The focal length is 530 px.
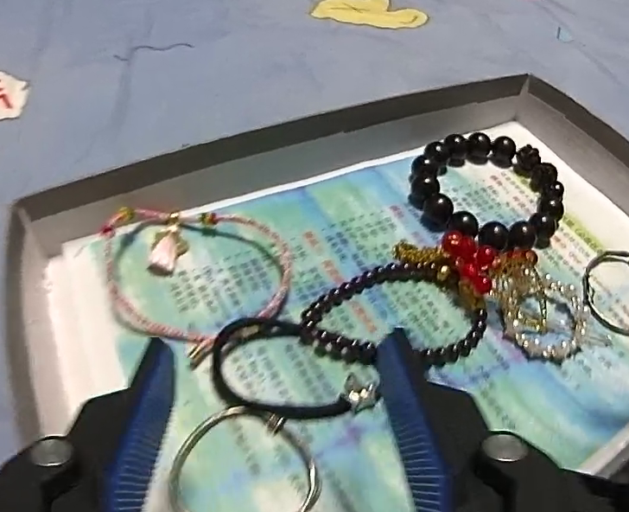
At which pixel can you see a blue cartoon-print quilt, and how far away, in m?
(193, 9), 0.400 m

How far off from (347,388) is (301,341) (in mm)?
27

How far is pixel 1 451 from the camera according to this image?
0.508ft

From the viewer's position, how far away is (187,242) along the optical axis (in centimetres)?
22.6

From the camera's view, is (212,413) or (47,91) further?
(47,91)

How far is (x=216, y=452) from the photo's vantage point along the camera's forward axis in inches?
6.43

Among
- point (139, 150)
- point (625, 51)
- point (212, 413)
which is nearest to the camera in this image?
point (212, 413)

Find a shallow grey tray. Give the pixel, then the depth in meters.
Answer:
(29, 269), 0.189 meters

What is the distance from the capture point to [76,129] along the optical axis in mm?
279

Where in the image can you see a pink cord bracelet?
(160, 251)

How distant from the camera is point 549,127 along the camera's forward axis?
11.41 inches

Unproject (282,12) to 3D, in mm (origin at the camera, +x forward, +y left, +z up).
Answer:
(401, 25, 198)

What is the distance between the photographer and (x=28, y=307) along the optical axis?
0.579 feet

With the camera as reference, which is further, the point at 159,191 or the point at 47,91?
the point at 47,91

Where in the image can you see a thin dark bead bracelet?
[350, 291]

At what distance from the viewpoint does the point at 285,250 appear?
0.227 m

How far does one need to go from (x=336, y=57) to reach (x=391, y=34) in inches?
2.67

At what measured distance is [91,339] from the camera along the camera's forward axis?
189 mm

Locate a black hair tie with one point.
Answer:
(254, 325)

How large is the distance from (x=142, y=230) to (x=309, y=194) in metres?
0.080

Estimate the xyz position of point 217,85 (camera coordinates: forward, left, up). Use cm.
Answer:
(31.7, 6.0, 10.7)

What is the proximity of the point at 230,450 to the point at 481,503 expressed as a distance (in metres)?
0.111

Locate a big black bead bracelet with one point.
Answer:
(487,189)
